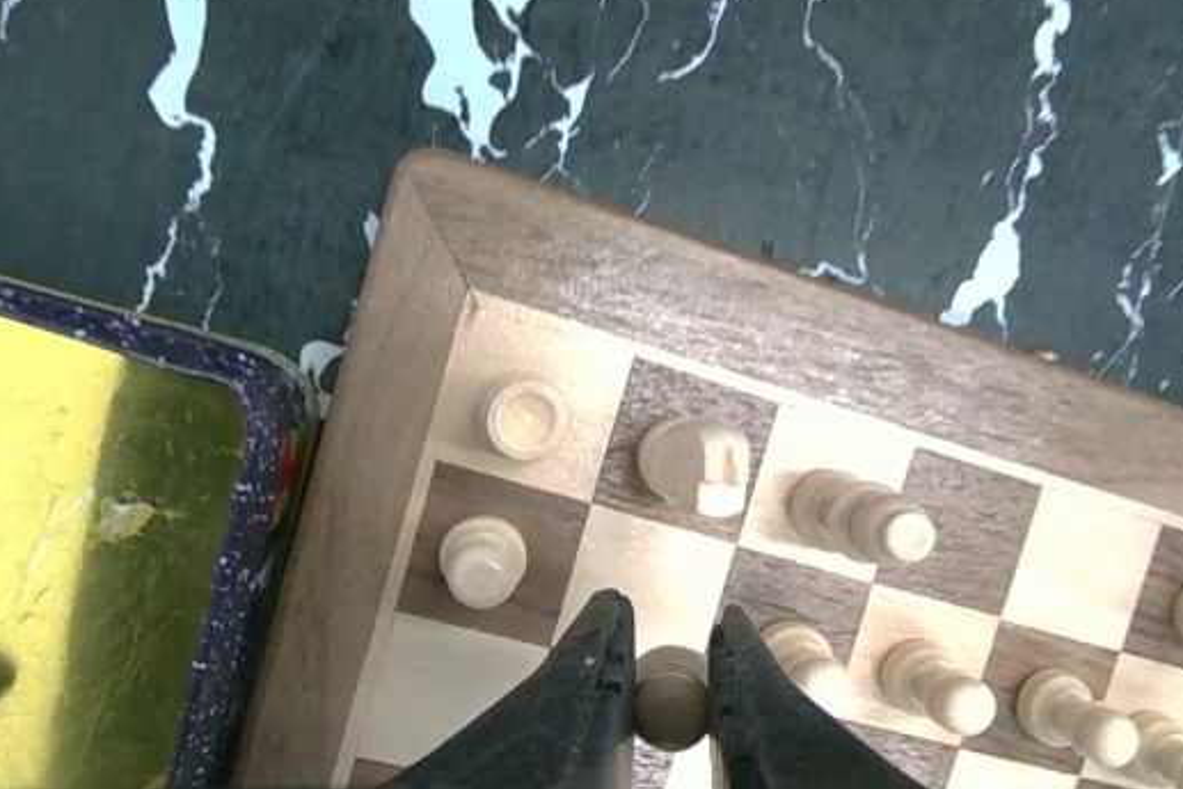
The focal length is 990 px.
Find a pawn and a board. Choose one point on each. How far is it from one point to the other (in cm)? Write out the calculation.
Pawn: at (1065, 719), depth: about 20.2 cm
Board: at (1099, 497), depth: about 21.3 cm
Offset in the image plane: about 4.7 cm
Depth offset = 21.3 - 20.2 = 1.1 cm
Total distance = sqrt(offset in the image plane^2 + depth offset^2) = sqrt(4.7^2 + 1.1^2) = 4.8 cm
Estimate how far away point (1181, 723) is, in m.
0.223
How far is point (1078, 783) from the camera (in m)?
0.221
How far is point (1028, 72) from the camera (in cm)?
22.5
